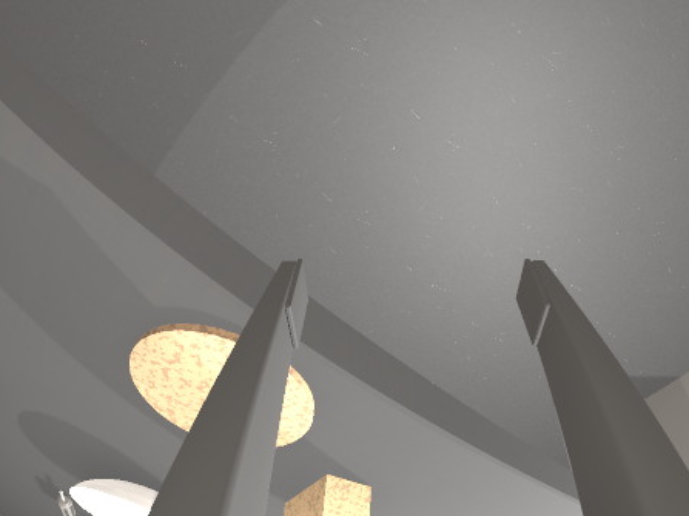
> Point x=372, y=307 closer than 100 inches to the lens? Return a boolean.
true
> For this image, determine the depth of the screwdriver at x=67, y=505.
345 millimeters
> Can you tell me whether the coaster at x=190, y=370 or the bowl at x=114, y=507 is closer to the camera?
the coaster
